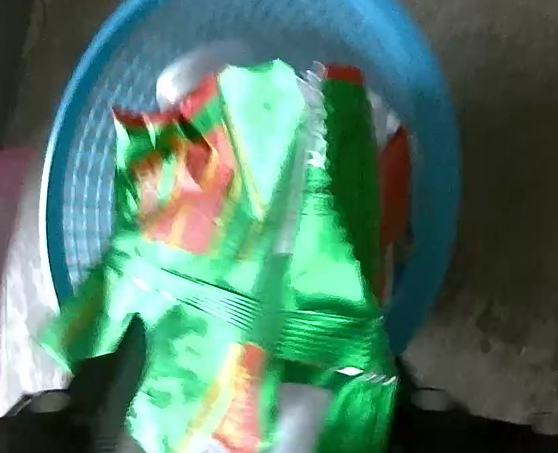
- From the camera, how far is point (x=85, y=215)? Answer in centimeters.
- 26.5 cm
- Is the gap between the camera and point (x=73, y=214) smaller than 50 cm? Reply YES or NO.
- YES
- Where along the depth axis is point (x=21, y=101), counting from the camera? Answer in centimeters.
- 78.3 cm
- camera to point (x=520, y=200) distance pls
Answer in centimeters.
- 30.4 cm
- Distance between point (x=73, y=214) and point (x=21, y=101) please
Answer in centimeters.
- 73.9 cm
